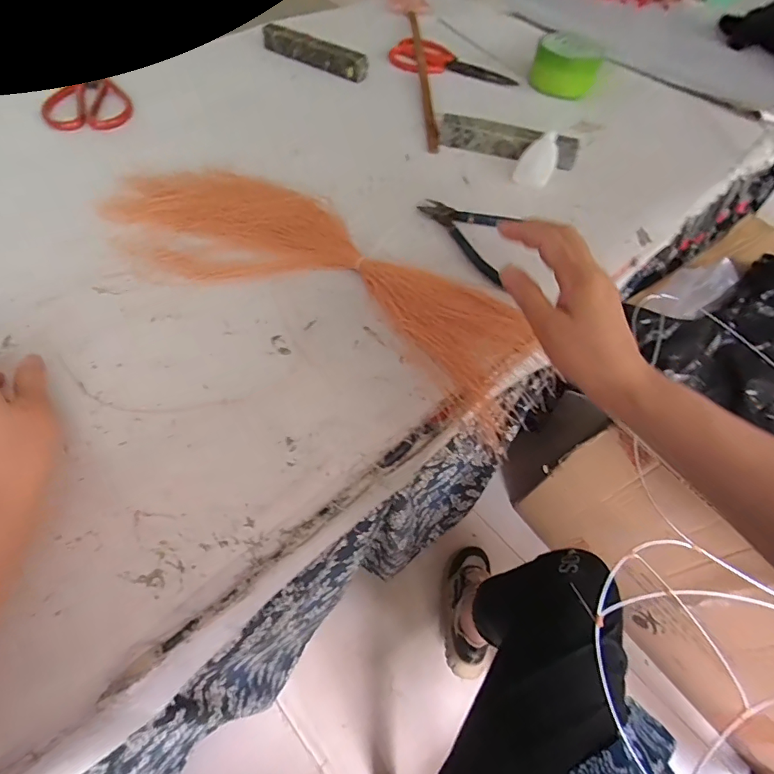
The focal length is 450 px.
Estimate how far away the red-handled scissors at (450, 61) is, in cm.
72.2
